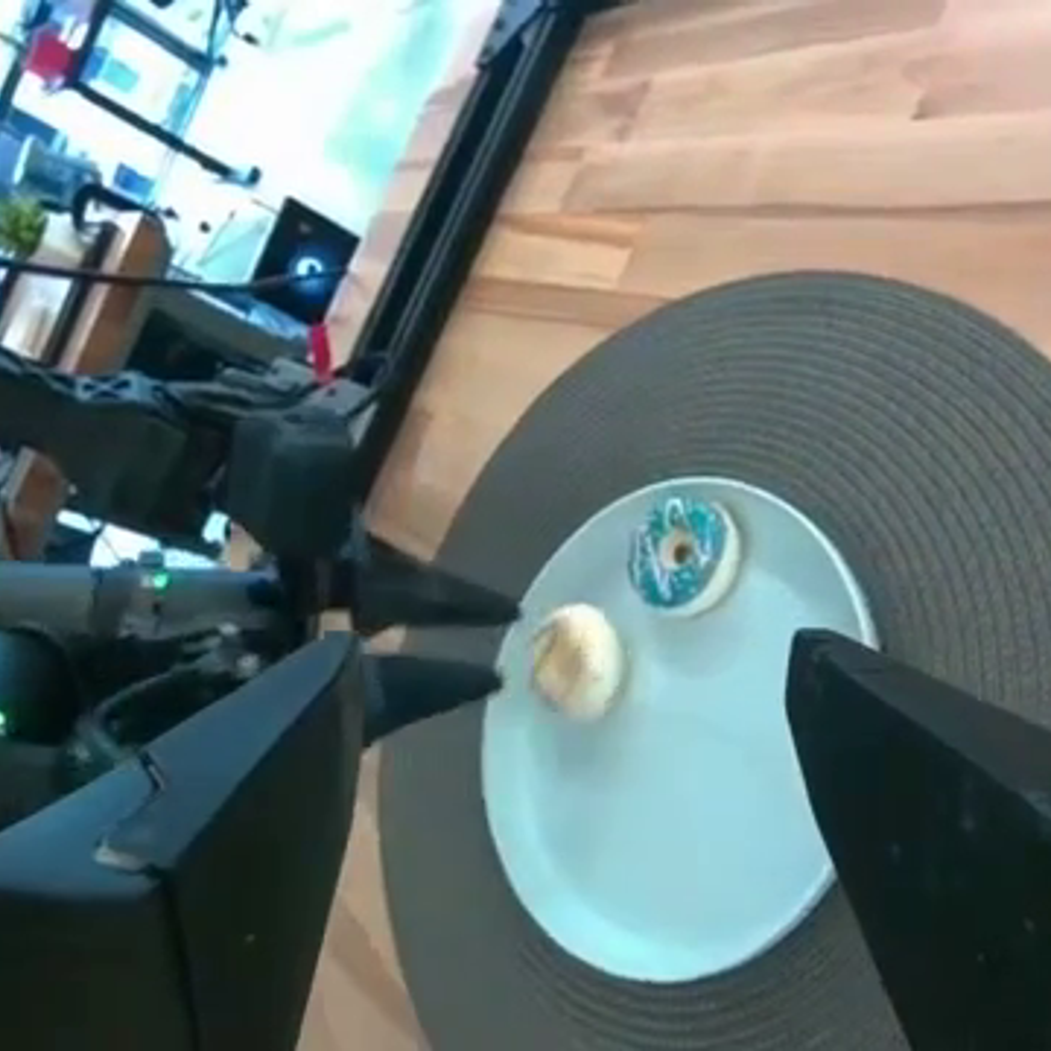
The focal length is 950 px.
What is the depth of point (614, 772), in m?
0.388
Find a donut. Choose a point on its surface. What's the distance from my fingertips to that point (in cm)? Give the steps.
Where the fingertips would meet: pixel (596, 683), depth ~ 10.9 cm
Donut: pixel (681, 553), depth ~ 38.3 cm
Ahead = object depth - fingertip depth = 38.3 - 10.9 = 27.4 cm
Right of the fingertips ~ 6.1 cm
Down from the fingertips ~ -0.6 cm
Distance = sqrt(ahead**2 + right**2 + down**2) = sqrt(27.4**2 + 6.1**2 + (-0.6)**2) = 28.1 cm
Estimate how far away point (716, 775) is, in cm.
35.0
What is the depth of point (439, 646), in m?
0.499
